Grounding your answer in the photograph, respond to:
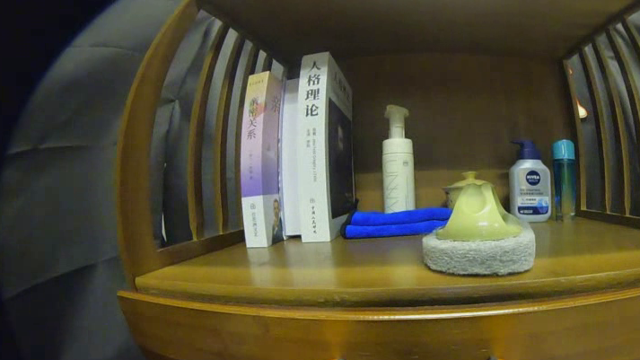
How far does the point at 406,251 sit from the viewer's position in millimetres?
227

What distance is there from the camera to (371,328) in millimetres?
116

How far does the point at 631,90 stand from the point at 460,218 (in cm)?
34.8

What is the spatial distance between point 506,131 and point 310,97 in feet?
1.113

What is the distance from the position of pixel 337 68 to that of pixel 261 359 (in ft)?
1.302

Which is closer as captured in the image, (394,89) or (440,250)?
(440,250)

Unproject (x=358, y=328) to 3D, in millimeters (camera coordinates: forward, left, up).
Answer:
(118, -14, -77)

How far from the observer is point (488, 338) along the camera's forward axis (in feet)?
0.315

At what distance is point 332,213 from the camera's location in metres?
0.344

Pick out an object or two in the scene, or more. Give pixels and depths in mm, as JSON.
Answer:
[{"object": "countertop", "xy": [346, 274], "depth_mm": 178}, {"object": "blue-capped pump bottle", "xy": [530, 183], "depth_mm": 334}, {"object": "folded blue cloth", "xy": [395, 220], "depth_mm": 323}, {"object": "white pump bottle", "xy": [397, 161], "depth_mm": 387}, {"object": "teal bottle", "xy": [565, 175], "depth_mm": 319}]

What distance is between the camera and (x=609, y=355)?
6.7 cm

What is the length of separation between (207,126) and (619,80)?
22.44 inches

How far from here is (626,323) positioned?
0.067 metres

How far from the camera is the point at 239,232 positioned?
38.8 cm

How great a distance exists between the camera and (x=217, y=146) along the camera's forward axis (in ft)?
1.216

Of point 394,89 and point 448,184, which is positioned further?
point 394,89

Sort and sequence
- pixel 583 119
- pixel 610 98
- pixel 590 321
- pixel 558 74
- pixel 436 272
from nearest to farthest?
1. pixel 590 321
2. pixel 436 272
3. pixel 610 98
4. pixel 583 119
5. pixel 558 74

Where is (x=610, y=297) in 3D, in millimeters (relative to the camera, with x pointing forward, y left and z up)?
(78, -137, -58)
